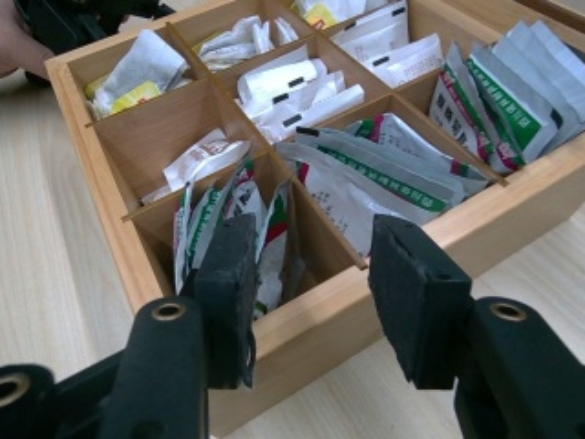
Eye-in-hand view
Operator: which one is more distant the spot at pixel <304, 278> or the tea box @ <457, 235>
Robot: The spot at pixel <304, 278>
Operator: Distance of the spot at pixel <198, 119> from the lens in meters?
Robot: Around 0.233 m
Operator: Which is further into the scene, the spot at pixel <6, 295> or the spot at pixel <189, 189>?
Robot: The spot at pixel <6, 295>
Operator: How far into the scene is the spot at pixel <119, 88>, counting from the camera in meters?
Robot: Around 0.243 m
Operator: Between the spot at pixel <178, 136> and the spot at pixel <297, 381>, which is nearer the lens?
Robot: The spot at pixel <297, 381>
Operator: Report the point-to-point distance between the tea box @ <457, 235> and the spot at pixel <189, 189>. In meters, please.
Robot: Around 0.107 m
